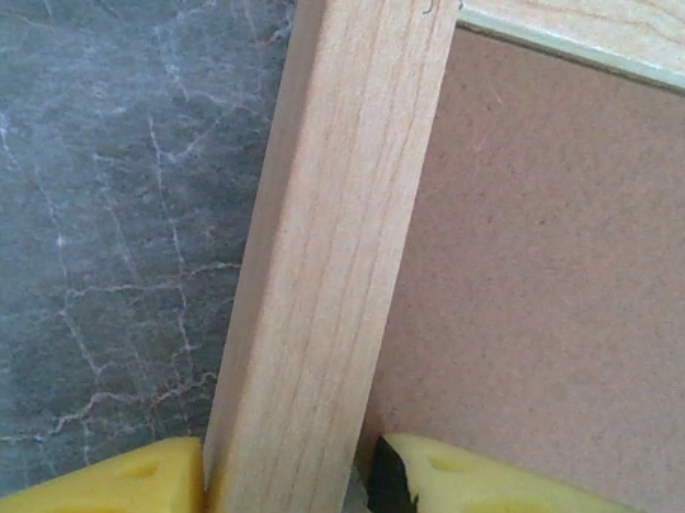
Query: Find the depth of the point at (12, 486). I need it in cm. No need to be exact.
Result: ~10 cm.
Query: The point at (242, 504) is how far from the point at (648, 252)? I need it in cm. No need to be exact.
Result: ~9 cm.
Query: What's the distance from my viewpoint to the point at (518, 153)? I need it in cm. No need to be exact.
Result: ~11 cm.
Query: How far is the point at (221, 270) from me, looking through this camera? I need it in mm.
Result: ~102 mm.
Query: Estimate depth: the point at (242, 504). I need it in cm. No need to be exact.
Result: ~8 cm.
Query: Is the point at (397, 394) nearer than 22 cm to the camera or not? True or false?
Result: True.
